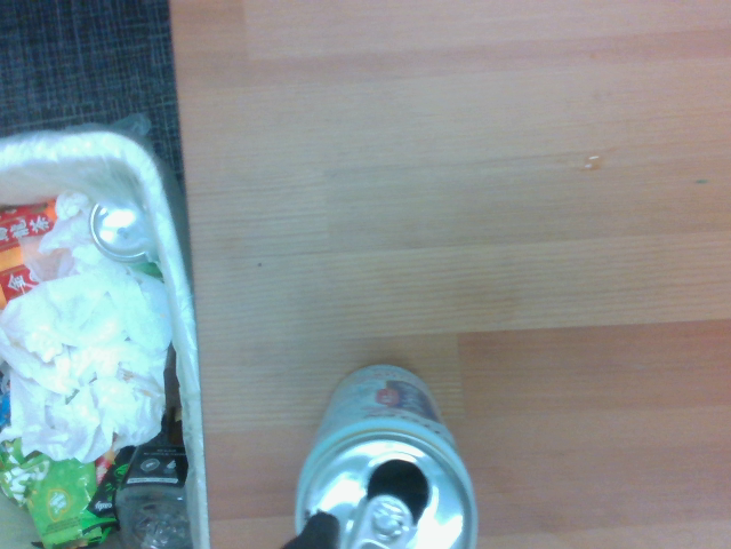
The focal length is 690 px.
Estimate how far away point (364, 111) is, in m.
0.340
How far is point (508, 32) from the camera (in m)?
0.339
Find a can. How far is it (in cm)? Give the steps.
Location: (384, 469)
Edge pixels: (308, 456), (459, 456)
Apparent size = 459 - 308 = 151 px
True size ~ 4.4 cm
Depth = focal length * true size / apparent size = 690 * 4.4 / 151 = 20.1 cm
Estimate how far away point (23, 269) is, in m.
0.498
